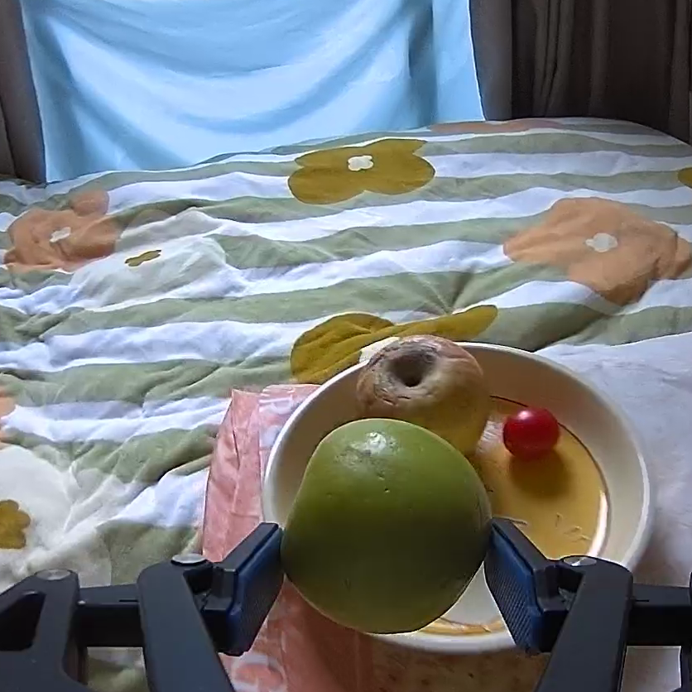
<question>In the picture, if the green apple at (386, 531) slid a little to the right, would the sideways gap between the green apple and the cherry tomato at (529, 431) widen?</question>
<answer>No</answer>
<question>In an unmirrored copy of the camera image, which side of the green apple would the cherry tomato at (529, 431) appear on: right or left?</question>
<answer>Right</answer>
